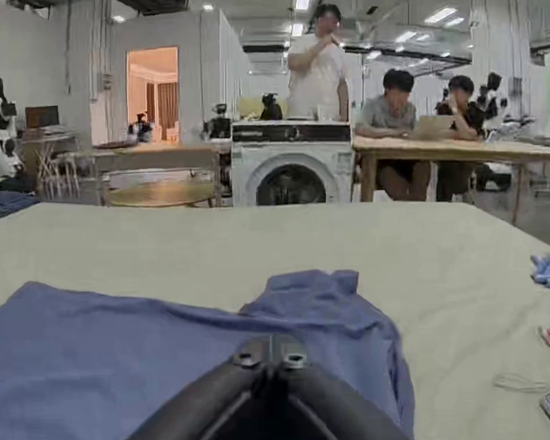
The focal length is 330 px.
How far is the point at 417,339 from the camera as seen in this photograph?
0.44 meters

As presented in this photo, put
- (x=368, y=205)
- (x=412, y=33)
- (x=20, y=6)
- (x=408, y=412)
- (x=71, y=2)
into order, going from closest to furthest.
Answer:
(x=408, y=412)
(x=368, y=205)
(x=20, y=6)
(x=71, y=2)
(x=412, y=33)

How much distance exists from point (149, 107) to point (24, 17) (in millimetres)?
3196

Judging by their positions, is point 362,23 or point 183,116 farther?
point 362,23

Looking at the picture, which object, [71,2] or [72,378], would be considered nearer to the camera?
[72,378]

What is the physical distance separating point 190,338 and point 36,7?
7.23 meters

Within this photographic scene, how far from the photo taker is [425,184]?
7.344 ft

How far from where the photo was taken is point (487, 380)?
0.34 metres

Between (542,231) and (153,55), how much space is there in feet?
23.07

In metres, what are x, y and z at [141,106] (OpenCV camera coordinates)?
(-2.816, -2.358, 6.324)

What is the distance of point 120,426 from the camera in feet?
0.93

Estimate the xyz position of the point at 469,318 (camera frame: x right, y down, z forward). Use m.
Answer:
(0.316, 0.165, 0.471)

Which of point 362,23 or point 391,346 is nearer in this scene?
point 391,346

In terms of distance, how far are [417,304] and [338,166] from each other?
3.769ft

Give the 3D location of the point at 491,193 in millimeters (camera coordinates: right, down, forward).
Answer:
(2823, -293, 3734)

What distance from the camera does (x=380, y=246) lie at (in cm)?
78.7

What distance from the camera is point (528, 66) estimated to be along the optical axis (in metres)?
5.00

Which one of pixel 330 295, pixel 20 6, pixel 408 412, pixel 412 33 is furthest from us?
pixel 412 33

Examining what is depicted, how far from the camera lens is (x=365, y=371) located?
363mm

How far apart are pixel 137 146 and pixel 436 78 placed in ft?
28.56

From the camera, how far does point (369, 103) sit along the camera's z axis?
2326 mm

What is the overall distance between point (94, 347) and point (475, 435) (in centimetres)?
48.2

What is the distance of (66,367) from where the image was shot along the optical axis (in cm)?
35.5
